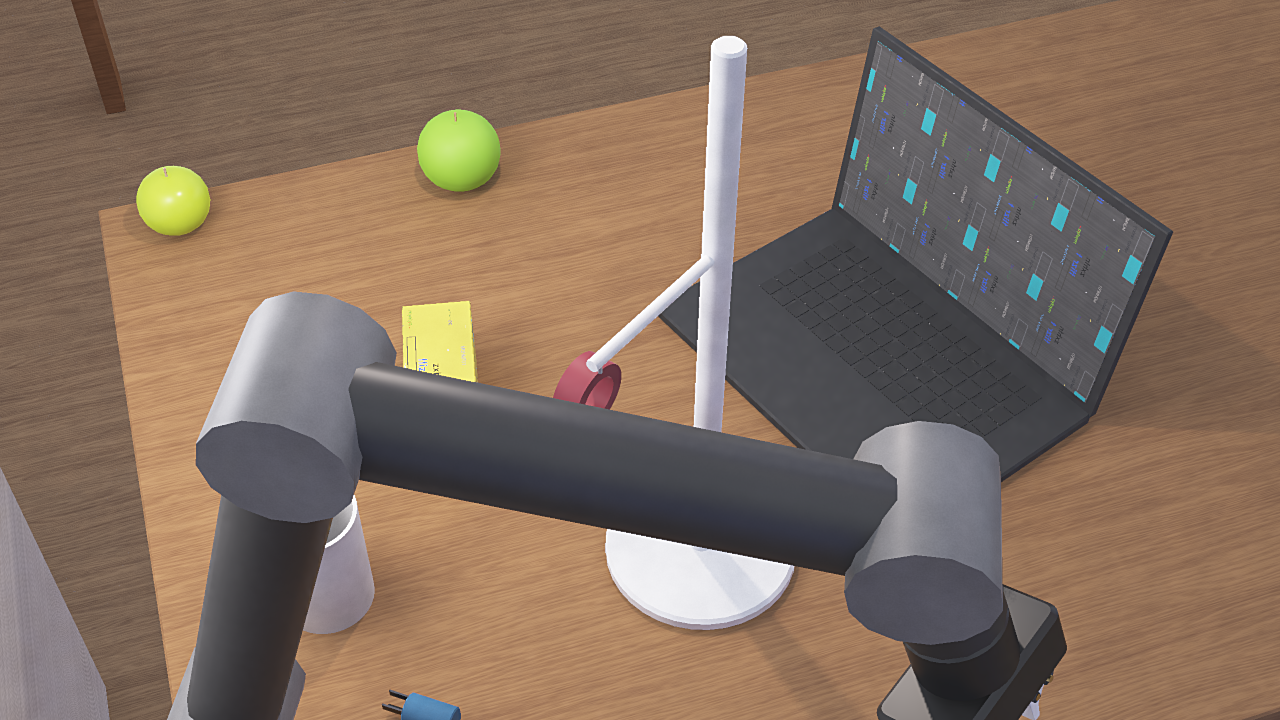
Input: How far away does the plug at <423, 708> sit from the point where this was shot?
Output: 1.2 m.
Input: is the spot at <3, 92> further away than 5 m from cam
Output: No.
Input: Distance, the plug at <423, 708> to the laptop at <939, 280>?
Output: 0.6 m.
Input: Estimate the camera's range to the laptop at <939, 280>.
Output: 1.5 m.
Input: The spot at <829, 283> or the spot at <869, 559>: which one is farther away from the camera?
Output: The spot at <829, 283>.
Input: From the camera's point of view, which is nearer: the spot at <687, 590> or the spot at <849, 86>?
Output: The spot at <687, 590>.
